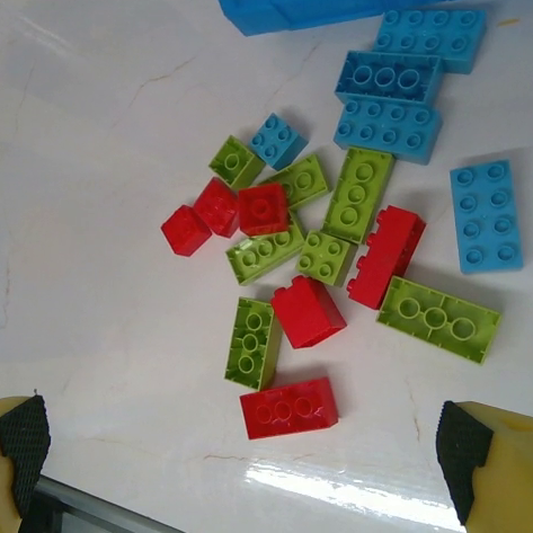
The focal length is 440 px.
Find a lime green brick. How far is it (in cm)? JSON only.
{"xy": [450, 323], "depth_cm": 25.9}
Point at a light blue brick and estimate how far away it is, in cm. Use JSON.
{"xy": [482, 188], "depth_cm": 25.9}
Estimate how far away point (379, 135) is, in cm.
29.5
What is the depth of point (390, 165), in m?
0.298
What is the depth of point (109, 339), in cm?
43.5
